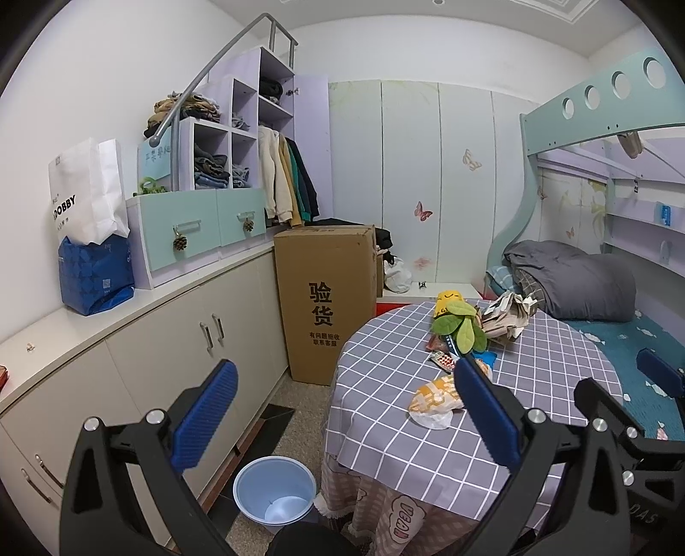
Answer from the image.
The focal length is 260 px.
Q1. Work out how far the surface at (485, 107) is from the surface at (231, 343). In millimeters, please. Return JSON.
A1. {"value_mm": 2092}

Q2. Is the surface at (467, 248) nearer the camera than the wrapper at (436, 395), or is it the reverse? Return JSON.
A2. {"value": "wrapper at (436, 395)"}

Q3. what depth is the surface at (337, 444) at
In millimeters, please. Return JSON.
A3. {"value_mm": 332}

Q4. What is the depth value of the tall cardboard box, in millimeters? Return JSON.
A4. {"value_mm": 1233}

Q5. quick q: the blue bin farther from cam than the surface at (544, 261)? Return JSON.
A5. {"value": false}

